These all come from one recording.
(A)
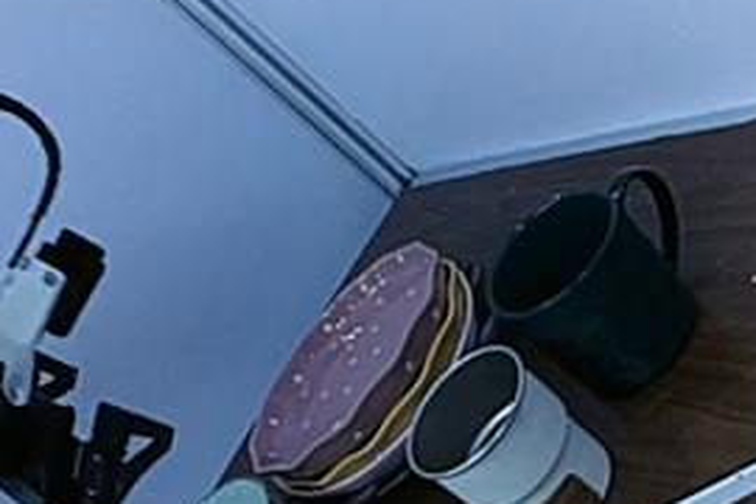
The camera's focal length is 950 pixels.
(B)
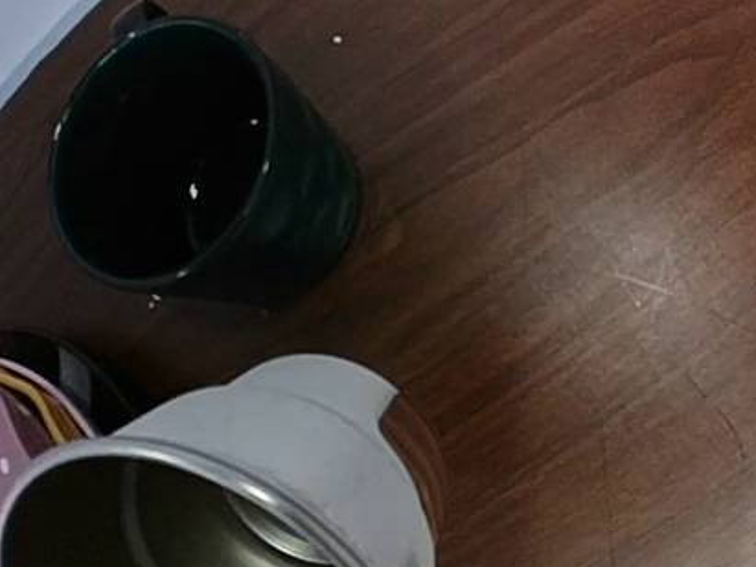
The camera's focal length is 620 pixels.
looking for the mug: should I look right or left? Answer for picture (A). right
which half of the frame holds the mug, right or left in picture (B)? left
